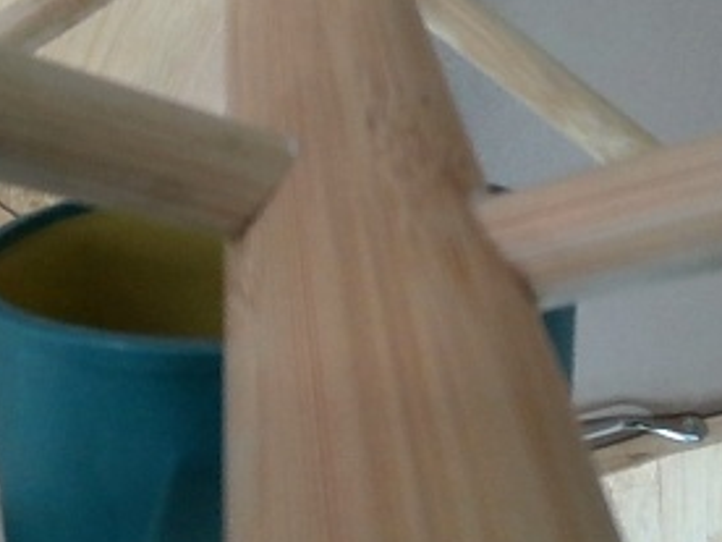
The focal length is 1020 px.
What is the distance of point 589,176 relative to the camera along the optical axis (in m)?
0.076

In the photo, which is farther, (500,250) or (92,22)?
(92,22)

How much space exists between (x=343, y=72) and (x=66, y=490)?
52 mm

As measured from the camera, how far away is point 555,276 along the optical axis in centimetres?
7.6

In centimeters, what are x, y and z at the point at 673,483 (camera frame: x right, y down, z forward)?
(14.2, 9.6, 47.2)

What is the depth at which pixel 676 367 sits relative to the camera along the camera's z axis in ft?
1.472

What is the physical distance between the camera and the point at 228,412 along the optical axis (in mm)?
71

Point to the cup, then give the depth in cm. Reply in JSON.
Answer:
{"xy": [95, 490], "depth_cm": 10.2}

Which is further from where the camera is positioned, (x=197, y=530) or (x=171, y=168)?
(x=197, y=530)

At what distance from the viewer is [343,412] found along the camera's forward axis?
0.201 ft

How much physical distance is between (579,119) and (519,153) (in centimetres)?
19.3

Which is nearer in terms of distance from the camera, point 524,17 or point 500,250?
point 500,250

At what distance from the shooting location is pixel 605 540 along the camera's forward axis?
2.26 inches

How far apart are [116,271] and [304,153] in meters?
0.063

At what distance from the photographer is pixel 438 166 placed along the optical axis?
8.2 cm

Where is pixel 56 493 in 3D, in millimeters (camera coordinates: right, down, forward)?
(-32, 23, 106)

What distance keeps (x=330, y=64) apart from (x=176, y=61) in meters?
0.241

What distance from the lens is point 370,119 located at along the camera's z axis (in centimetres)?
8.5
